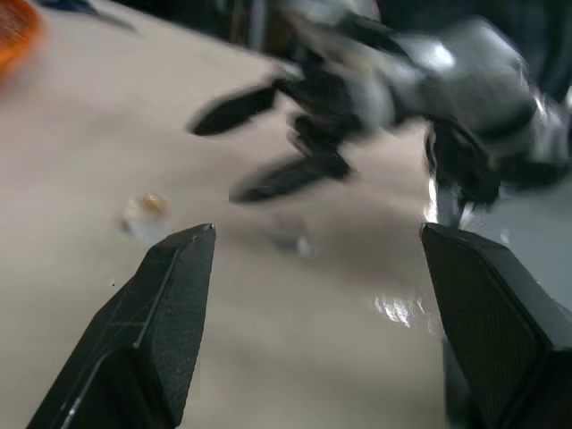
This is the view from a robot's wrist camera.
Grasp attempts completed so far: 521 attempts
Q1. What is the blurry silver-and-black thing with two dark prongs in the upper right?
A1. It looks like another robot arm with a two-fingered gripper.

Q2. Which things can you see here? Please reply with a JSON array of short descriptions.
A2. ["black gripper fingers", "silver and black robot arm", "pale tabletop", "orange object at the edge", "small clear object with a golden spot", "small greyish object"]

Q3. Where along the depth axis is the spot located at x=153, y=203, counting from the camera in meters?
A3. 0.313 m.

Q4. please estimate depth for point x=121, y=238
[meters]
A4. 0.281 m.

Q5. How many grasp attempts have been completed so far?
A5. So far, 521 grasp attempts have been completed.

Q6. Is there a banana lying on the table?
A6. No, there is no banana in view.

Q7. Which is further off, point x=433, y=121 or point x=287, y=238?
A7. Point x=287, y=238.

